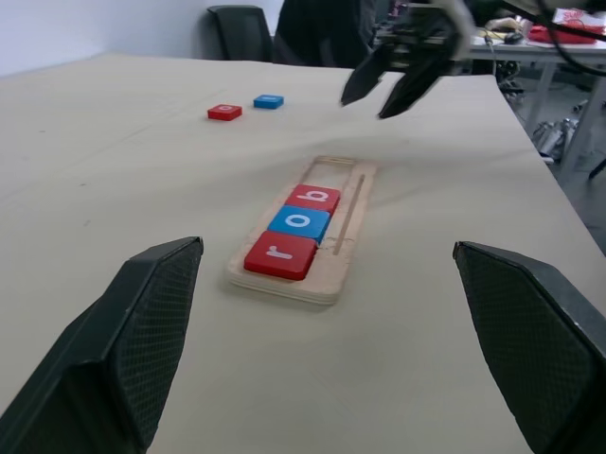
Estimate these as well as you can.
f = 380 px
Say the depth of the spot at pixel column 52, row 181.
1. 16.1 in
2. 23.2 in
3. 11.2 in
3. 11.2 in
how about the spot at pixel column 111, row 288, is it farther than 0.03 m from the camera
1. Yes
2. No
1. Yes
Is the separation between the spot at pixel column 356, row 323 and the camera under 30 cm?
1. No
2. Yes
2. Yes
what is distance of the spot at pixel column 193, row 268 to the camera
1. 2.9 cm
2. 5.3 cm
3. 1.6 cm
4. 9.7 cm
4. 9.7 cm
